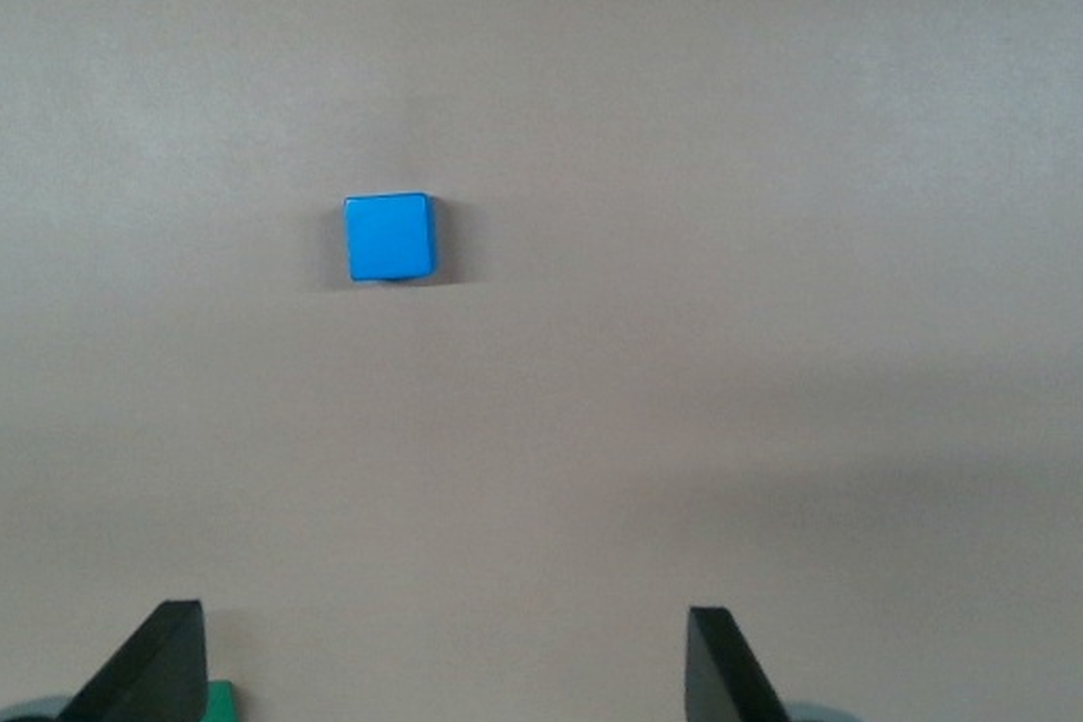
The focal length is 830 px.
For a two-finger grasp, how wide is the bright blue cube located at (391,234)?
5 cm
For this image, determine the depth of the bright blue cube located at (391,234).
Roughly 48 cm.
